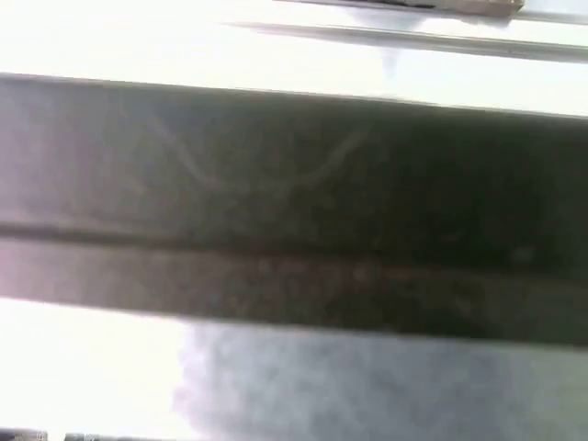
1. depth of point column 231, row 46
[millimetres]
about 205mm
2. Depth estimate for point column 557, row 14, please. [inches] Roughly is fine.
about 8in
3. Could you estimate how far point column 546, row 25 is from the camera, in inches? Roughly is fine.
about 8in
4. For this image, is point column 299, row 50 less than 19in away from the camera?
yes
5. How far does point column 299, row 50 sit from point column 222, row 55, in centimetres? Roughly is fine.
about 4cm
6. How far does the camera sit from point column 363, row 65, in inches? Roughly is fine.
about 8in
